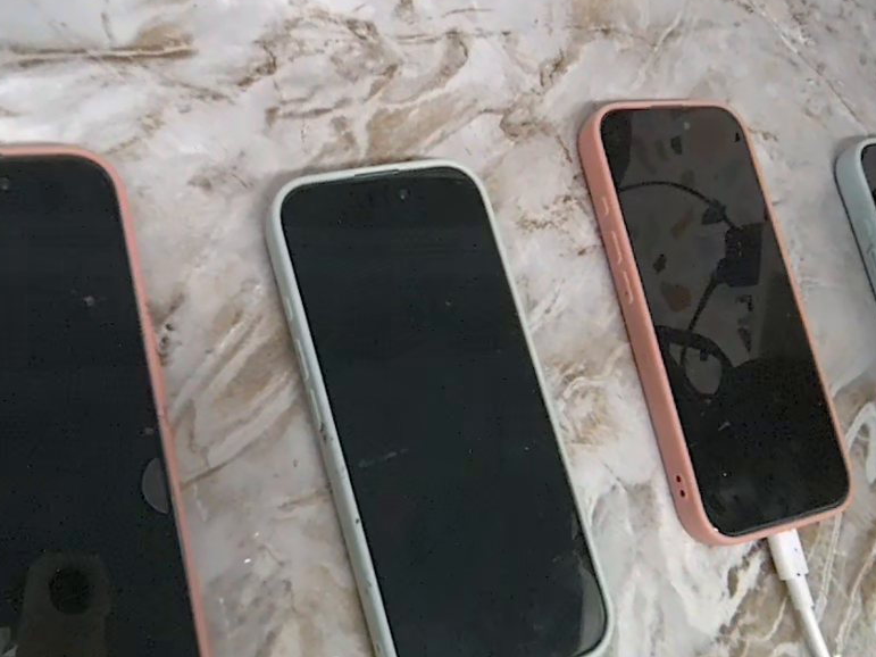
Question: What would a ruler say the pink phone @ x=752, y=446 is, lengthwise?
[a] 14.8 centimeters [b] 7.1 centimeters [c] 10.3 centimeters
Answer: a

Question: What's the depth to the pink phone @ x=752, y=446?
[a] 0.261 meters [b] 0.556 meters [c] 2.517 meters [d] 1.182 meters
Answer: a

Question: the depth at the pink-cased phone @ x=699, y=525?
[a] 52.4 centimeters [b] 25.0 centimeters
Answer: b

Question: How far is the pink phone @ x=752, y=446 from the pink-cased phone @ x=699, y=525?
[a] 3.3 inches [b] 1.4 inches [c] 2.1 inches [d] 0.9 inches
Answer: b

